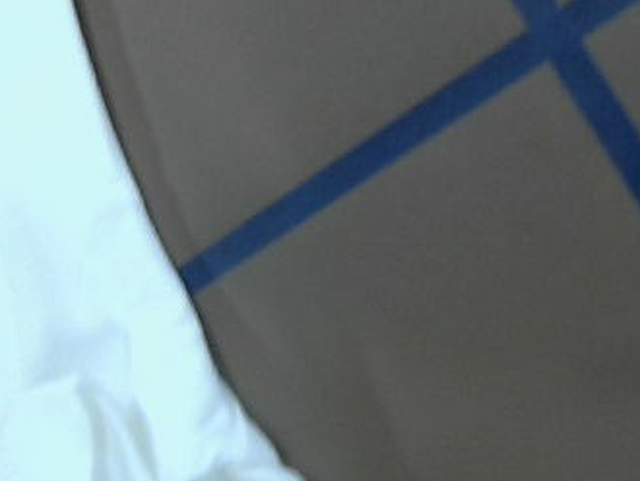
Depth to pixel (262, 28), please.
26.4 cm

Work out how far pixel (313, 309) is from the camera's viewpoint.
26.6 cm

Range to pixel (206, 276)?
28.3 cm

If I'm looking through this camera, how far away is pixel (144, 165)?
29.0 cm

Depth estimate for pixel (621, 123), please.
21.6 cm

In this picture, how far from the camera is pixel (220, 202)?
27.8 cm

